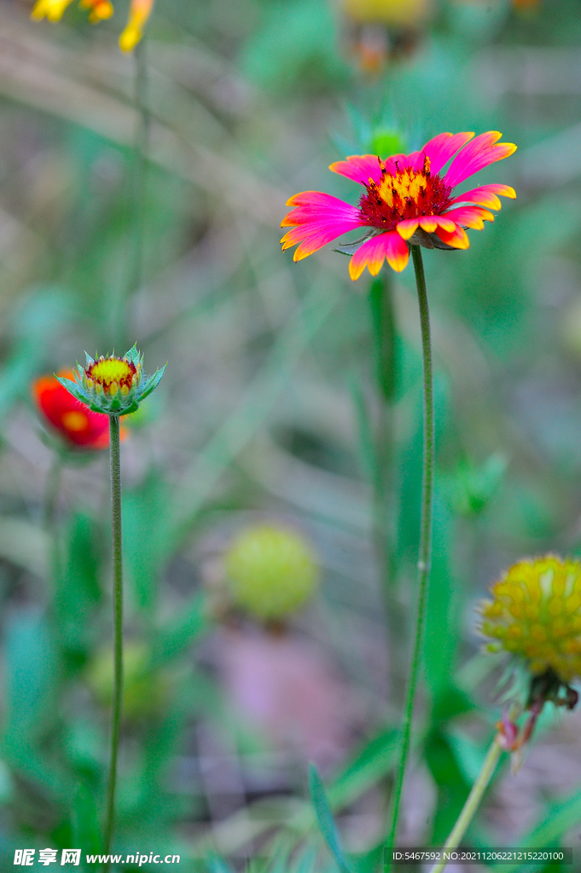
**Question:** How far is it from the thin stem at column 426, row 542 over to the pink and yellow flower at column 403, row 203? Reply in plain English.
**Answer:** In the real scene, the thin stem at column 426, row 542 and the pink and yellow flower at column 403, row 203 are separated by 7.9cm, point to point.

**Question:** In three-dimensional space, how far apart are point column 561, row 605 and point column 508, row 615? Reply in plain English.
**Answer:** A straight line from point column 561, row 605 to point column 508, row 615 would be 1.3cm long.

**Question:** The pink and yellow flower at column 403, row 203 is how far from the camera? Reply in plain English.
**Answer:** The pink and yellow flower at column 403, row 203 sits 26.6cm from the camera.

